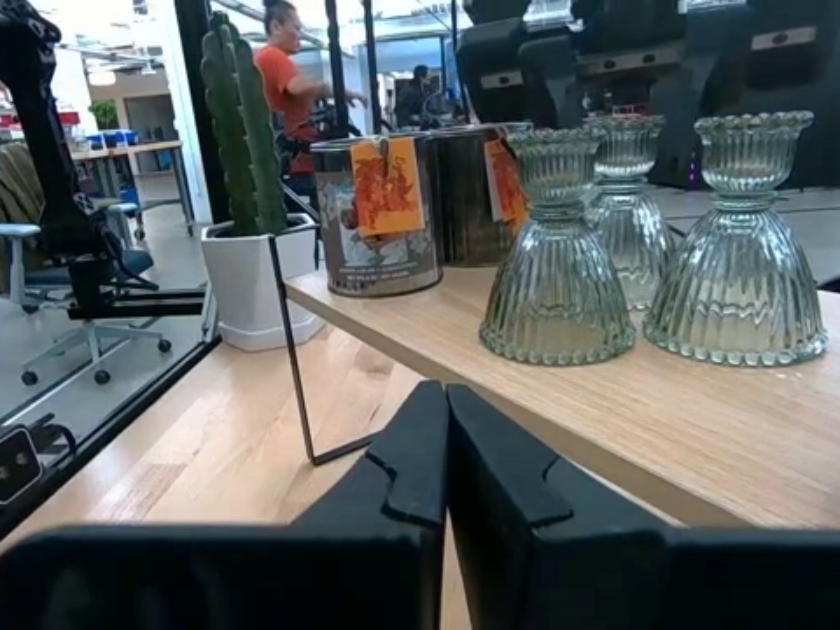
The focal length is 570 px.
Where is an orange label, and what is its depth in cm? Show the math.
Position in the image: (384, 160)
Endpoints: (382, 143), (393, 233)
Size in pixels = √((393 − 382)² + (233 − 143)²) = 91 px
Real size ≈ 5.0 cm
Distance from the camera = focal length × real size / size in pixels = 570 × 5.0 / 91 = 31.3 cm
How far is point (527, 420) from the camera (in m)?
0.207
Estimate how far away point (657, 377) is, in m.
0.219
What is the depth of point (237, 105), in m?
0.603
